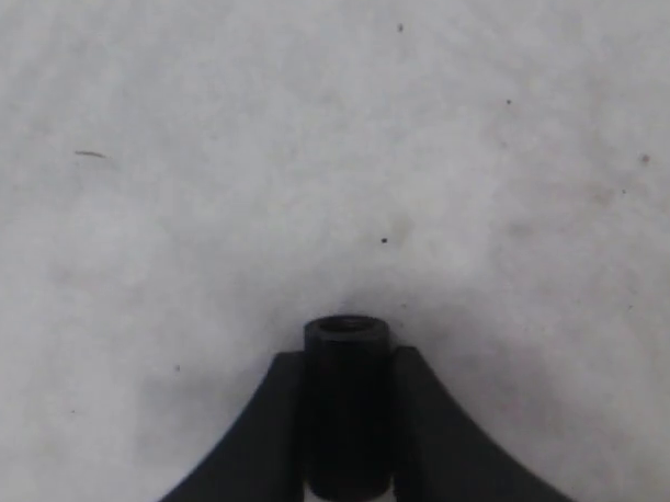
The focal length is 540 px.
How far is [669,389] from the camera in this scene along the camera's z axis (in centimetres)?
11.9

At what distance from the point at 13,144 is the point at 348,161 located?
0.224 feet

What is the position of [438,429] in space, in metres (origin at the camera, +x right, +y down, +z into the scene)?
(0.016, 0.028, 0.085)

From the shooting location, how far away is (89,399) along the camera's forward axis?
0.118 m

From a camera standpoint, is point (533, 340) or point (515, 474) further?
point (533, 340)

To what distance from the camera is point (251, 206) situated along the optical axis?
0.113 m

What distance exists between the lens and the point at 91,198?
112 mm

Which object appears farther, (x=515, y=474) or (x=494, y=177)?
(x=494, y=177)

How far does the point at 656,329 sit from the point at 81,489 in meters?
0.129

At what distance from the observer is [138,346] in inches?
4.59

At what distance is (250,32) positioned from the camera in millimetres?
108

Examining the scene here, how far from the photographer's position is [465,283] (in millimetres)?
115

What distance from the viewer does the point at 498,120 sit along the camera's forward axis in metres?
0.111

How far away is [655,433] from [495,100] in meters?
0.081

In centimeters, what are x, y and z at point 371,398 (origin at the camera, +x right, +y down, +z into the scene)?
(0.7, 2.8, 10.3)

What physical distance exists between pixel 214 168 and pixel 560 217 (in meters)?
0.074

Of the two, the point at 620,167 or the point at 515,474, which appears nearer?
the point at 515,474
